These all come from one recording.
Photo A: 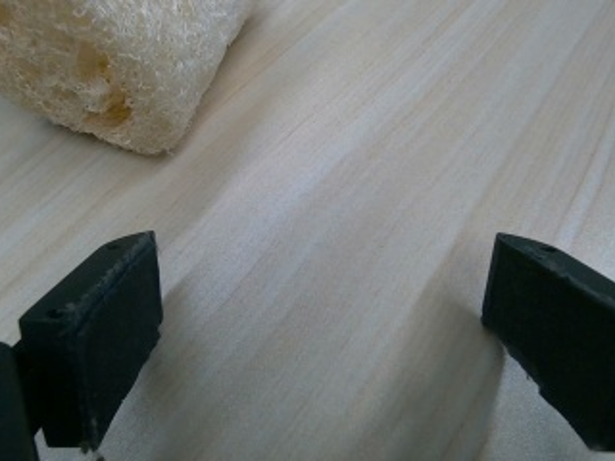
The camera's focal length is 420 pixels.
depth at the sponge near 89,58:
0.091 m
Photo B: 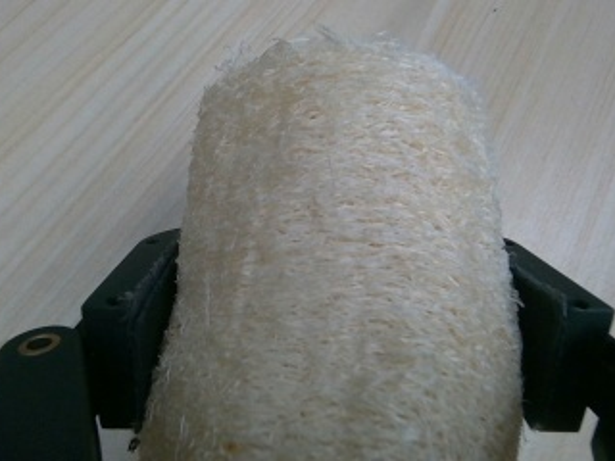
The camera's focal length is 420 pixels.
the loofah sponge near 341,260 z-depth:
0.057 m
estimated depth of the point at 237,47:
0.150 m
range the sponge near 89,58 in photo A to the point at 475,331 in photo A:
0.112 m
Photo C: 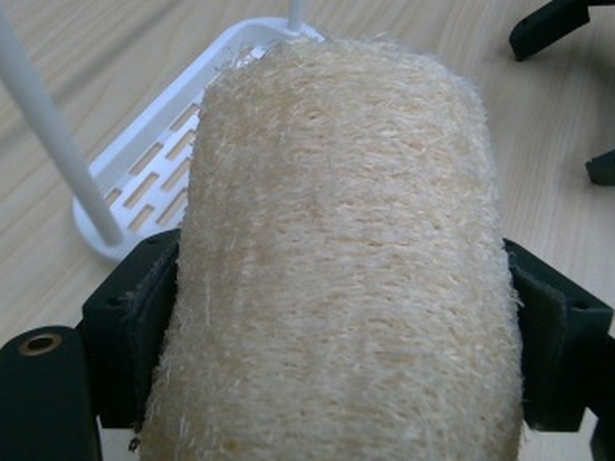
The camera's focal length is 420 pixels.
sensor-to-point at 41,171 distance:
0.190 m
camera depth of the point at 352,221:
0.061 m
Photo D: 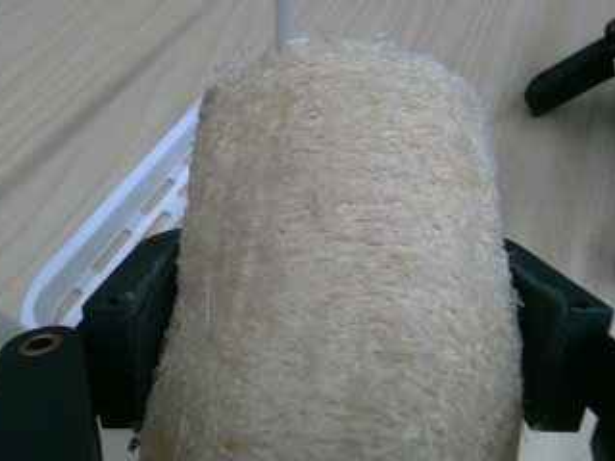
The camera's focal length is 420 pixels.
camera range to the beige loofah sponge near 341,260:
0.058 m
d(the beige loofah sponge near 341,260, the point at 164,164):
0.156 m
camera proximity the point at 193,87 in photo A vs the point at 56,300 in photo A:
The point at 56,300 in photo A
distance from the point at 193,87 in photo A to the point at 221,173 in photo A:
0.028 m
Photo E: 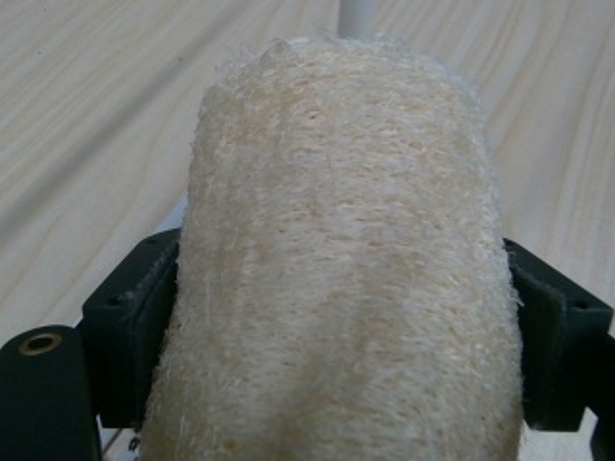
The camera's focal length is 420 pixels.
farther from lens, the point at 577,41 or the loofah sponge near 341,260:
The point at 577,41
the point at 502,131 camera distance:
0.174 m
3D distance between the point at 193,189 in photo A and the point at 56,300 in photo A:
0.063 m
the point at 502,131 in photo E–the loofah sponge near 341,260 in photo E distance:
0.145 m
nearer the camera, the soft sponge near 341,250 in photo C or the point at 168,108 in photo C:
The soft sponge near 341,250 in photo C
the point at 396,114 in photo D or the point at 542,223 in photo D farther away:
The point at 542,223 in photo D
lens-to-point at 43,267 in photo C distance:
0.167 m
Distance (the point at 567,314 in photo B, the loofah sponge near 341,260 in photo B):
0.039 m
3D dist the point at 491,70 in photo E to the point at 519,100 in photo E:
0.020 m
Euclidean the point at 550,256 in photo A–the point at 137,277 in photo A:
0.078 m
